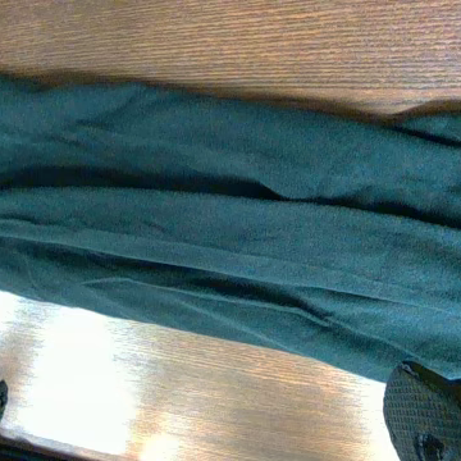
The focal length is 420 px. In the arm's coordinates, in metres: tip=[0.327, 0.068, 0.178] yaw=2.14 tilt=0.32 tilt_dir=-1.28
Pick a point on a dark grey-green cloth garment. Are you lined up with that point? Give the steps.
Dark grey-green cloth garment: pixel (360, 245)
Where the gripper would land: (284, 192)
Gap right in the picture ≈ 0.048 m
Gap up in the picture ≈ -0.027 m
Picture right, in the arm's axes = (cos(yaw), sin(yaw)) = (cos(2.14), sin(2.14)) = (-0.539, 0.842)
Picture up, in the arm's axes = (-sin(yaw), cos(yaw)) = (-0.842, -0.539)
Move = gap right × picture right + gap up × picture up = 0.048 × (-0.539, 0.842) + (-0.027) × (-0.842, -0.539) = (-0.003, 0.055) m
Goal = tip + move = (0.327, 0.068) + (-0.003, 0.055) = (0.324, 0.123) m
Length of the move = √((-0.003)² + 0.055²) = 0.055 m
Lined up (within 0.02 m)? 0.055 ≥ 0.02, so no
